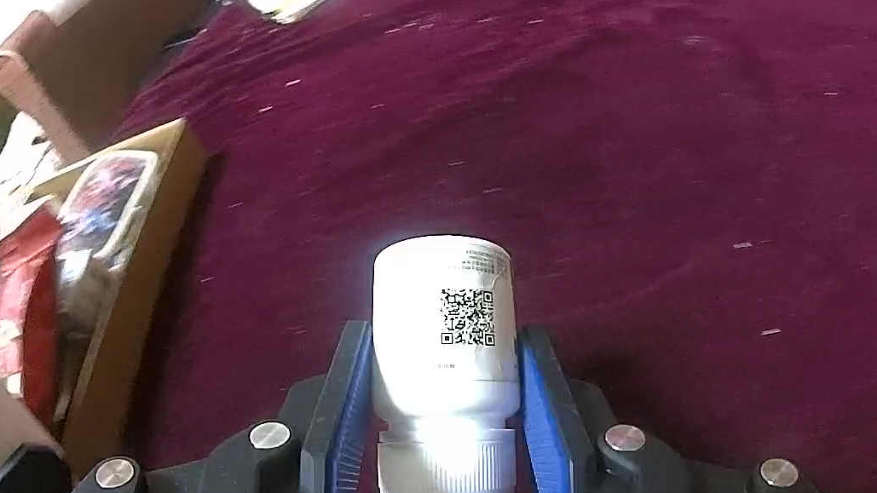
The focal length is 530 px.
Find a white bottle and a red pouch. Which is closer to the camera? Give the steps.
White bottle: pixel (446, 387), depth ~ 9.6 cm
Red pouch: pixel (20, 337), depth ~ 17.6 cm
Depths: 9.6 < 17.6
Closer to the camera: white bottle
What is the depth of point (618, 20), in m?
0.285
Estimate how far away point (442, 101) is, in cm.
29.1
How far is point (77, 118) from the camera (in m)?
1.144
